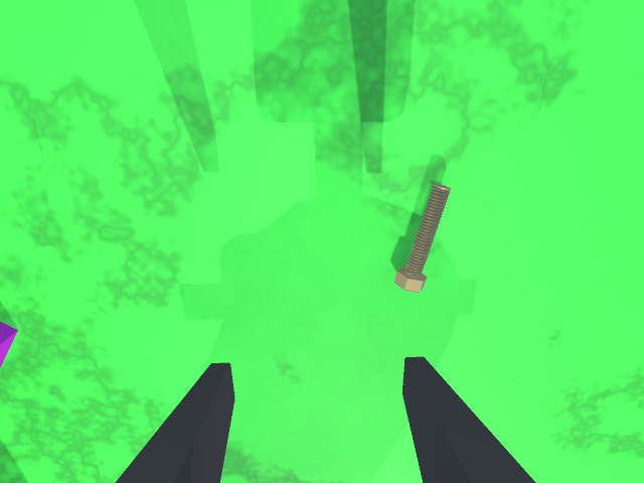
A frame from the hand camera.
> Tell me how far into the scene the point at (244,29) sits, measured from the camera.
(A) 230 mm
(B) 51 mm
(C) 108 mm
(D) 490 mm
(C)
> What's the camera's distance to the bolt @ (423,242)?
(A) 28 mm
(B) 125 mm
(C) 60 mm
(B)
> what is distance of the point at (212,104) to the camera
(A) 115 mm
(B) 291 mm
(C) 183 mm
(A)
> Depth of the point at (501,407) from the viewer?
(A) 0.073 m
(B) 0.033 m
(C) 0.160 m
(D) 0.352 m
(C)
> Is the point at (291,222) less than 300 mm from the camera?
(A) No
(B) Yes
(B)
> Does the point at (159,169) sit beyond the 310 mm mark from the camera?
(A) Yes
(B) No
(B)
